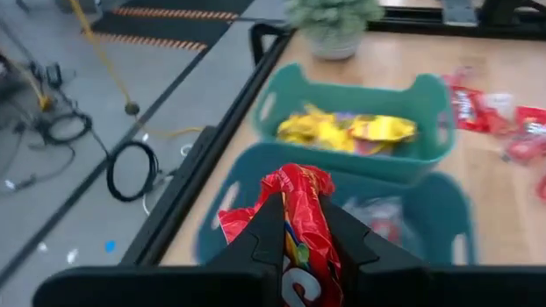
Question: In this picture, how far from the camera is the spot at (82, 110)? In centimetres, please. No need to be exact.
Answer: Looks like 200 cm.

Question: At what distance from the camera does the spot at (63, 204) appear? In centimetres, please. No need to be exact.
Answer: Looks like 146 cm.

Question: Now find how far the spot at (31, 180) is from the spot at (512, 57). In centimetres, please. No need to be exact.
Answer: The distance is about 212 cm.

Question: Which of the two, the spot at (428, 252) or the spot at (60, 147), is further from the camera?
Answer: Farther: the spot at (60, 147)

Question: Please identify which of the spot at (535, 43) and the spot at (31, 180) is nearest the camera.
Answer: The spot at (535, 43) is closest.

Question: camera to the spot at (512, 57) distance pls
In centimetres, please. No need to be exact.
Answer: Roughly 46 cm from the viewpoint.

